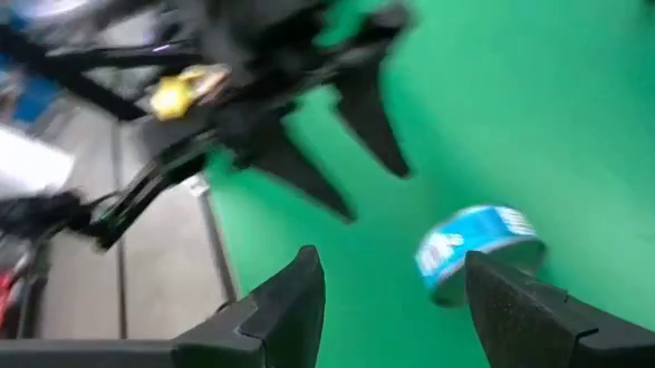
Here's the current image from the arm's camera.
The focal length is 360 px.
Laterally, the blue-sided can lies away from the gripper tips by 6.8 cm to the right.
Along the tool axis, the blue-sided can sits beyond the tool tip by 10.9 cm.
